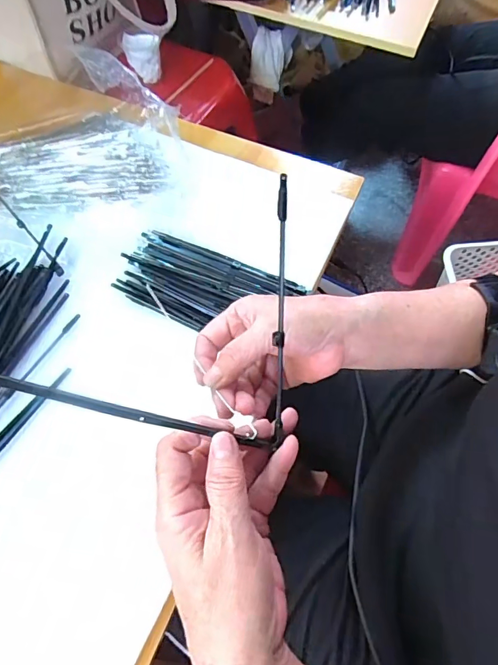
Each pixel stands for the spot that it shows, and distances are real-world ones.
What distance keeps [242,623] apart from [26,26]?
2.416 feet

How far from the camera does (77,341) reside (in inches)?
17.28

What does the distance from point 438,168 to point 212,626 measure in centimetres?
84.9

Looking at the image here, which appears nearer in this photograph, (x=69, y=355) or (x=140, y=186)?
(x=69, y=355)

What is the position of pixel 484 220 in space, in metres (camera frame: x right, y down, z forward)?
(0.608, -0.289, 1.025)

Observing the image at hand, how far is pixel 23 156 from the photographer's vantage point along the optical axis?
55.2 cm

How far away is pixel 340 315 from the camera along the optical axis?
0.31m

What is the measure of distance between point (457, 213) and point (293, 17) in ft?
1.53

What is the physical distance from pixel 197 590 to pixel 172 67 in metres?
0.75

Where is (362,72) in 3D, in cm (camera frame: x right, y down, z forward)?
(23.4, -53.4, 82.1)

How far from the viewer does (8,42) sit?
0.62 m

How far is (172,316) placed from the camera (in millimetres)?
444

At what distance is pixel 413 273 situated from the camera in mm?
979

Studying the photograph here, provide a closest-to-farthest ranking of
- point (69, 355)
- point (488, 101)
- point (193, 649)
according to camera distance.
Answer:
point (193, 649) < point (69, 355) < point (488, 101)

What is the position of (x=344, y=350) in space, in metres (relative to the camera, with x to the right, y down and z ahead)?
(0.075, 0.013, 0.321)

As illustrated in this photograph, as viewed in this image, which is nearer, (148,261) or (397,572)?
(397,572)

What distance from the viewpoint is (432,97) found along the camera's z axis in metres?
0.75

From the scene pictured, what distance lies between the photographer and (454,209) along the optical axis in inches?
31.85

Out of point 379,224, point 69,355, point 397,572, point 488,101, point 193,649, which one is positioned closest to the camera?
point 193,649

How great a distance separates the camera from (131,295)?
46.0cm

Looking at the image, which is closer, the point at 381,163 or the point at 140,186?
the point at 140,186

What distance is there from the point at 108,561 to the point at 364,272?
876 mm

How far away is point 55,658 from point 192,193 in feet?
1.49
